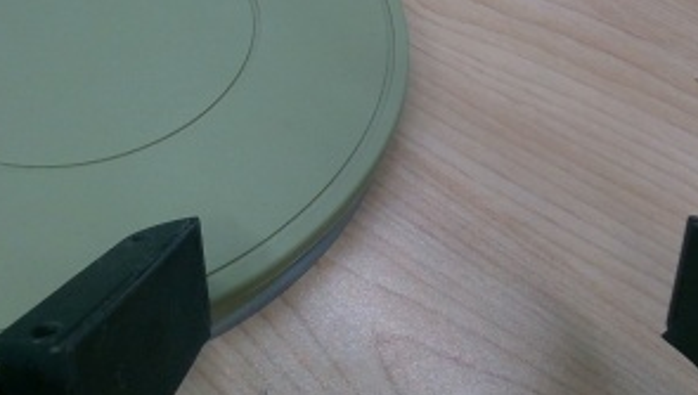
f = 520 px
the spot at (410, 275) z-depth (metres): 0.12
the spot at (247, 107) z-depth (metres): 0.12
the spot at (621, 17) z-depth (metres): 0.16
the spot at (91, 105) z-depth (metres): 0.11
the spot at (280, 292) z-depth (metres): 0.12
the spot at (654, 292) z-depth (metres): 0.12
